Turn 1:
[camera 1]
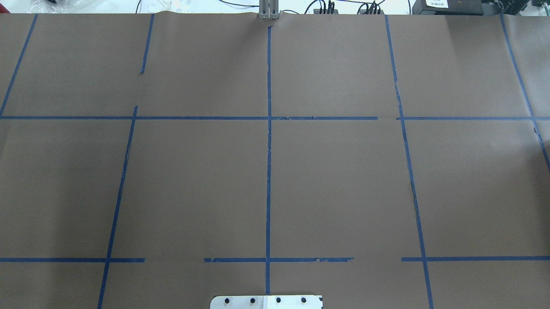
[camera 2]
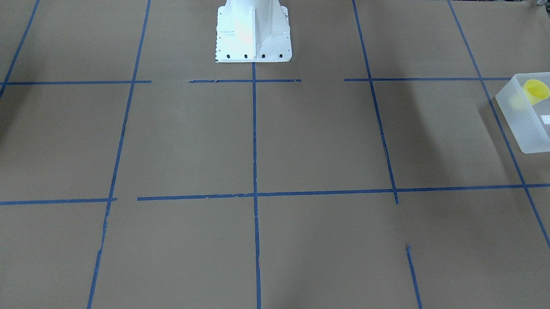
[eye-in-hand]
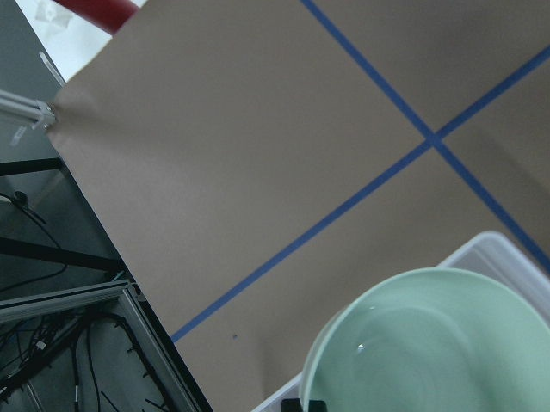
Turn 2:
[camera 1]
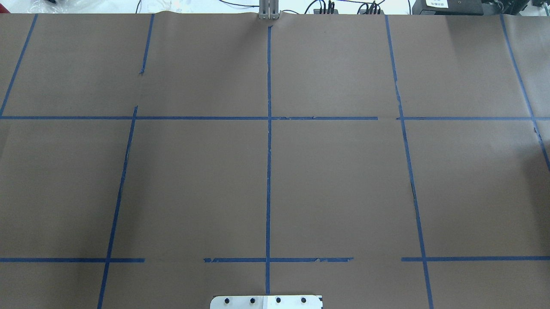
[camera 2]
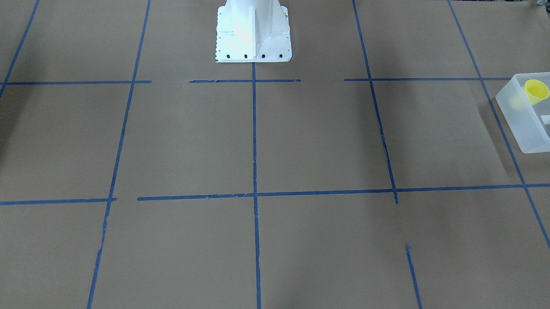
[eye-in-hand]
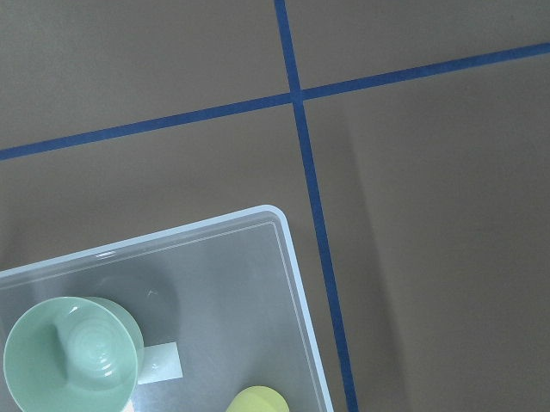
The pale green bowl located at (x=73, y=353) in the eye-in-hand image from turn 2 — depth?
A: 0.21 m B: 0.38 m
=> B
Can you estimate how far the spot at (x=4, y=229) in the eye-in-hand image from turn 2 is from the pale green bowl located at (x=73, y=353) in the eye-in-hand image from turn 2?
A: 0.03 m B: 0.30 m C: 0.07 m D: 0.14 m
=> D
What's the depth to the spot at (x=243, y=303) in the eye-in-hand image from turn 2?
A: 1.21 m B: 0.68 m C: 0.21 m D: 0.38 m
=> D
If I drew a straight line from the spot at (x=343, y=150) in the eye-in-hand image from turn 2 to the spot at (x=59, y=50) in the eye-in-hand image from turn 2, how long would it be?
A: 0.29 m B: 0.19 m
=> A
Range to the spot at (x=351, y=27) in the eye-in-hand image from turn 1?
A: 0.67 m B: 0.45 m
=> B
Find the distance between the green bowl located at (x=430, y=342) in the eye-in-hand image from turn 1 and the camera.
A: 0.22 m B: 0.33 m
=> A
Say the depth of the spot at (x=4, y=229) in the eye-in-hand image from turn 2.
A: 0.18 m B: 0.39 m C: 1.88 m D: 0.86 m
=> B
